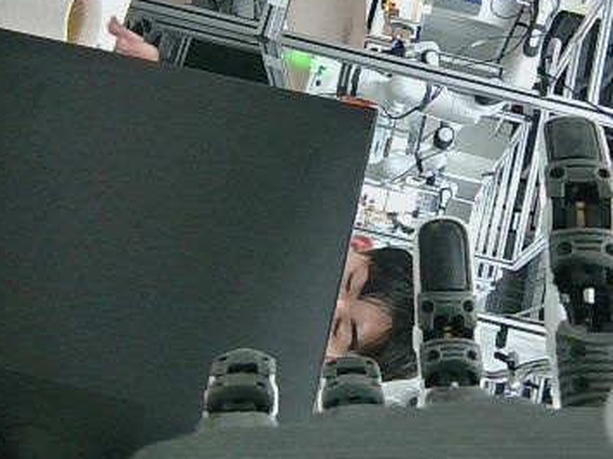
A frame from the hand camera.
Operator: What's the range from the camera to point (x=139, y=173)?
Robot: Depth: 50.8 cm.
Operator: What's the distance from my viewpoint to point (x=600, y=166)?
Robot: It's 20.5 cm away.
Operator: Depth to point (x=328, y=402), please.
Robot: About 21.5 cm.
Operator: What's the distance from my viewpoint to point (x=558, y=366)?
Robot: Somewhere near 17.6 cm.
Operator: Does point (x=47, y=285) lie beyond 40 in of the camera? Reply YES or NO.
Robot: NO.
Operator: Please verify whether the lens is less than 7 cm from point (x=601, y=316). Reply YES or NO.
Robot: NO.
